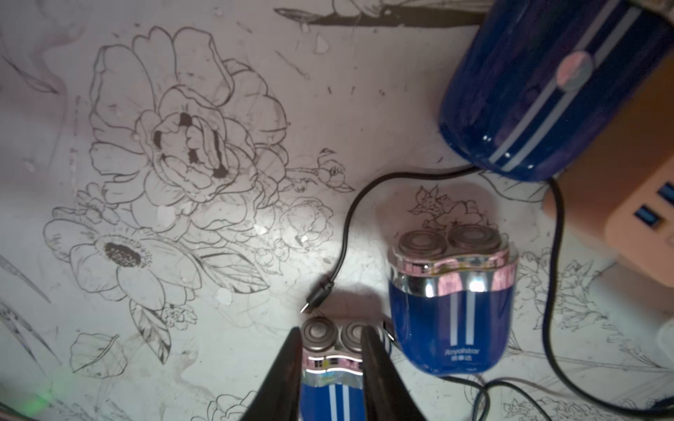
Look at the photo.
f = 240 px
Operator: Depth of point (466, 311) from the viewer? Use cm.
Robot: 10.2 cm.
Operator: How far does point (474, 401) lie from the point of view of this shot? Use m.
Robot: 0.161 m.
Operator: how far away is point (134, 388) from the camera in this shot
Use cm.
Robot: 18.3 cm.
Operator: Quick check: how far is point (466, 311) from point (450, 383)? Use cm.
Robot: 9.1 cm.
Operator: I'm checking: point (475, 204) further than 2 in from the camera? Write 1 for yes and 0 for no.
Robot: 1
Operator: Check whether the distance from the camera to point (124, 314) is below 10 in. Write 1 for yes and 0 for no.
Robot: 1
